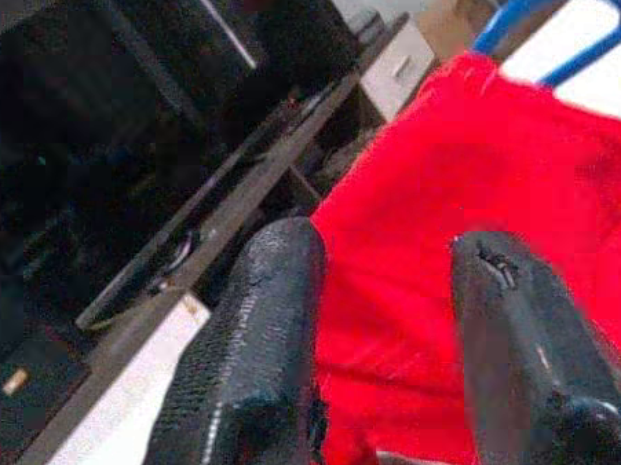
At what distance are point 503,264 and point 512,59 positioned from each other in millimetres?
775

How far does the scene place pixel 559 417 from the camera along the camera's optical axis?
0.196 feet

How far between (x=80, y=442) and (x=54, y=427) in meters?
0.058

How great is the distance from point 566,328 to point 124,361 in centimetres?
126.3

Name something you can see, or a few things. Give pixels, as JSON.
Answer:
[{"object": "red cloth", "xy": [581, 211]}]

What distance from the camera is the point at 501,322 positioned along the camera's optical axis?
2.79 inches

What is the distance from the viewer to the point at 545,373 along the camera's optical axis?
0.203 ft

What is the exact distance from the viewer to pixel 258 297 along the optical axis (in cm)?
7.2

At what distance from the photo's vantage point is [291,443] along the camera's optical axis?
0.062 meters

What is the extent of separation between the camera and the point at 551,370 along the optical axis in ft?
0.203

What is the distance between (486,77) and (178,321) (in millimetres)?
1220

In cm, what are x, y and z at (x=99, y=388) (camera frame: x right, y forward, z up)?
(-43.2, 119.2, -32.1)

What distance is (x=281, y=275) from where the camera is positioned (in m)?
0.076

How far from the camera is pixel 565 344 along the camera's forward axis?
0.064 m

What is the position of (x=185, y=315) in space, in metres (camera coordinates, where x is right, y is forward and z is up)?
(-0.289, 1.329, -0.193)
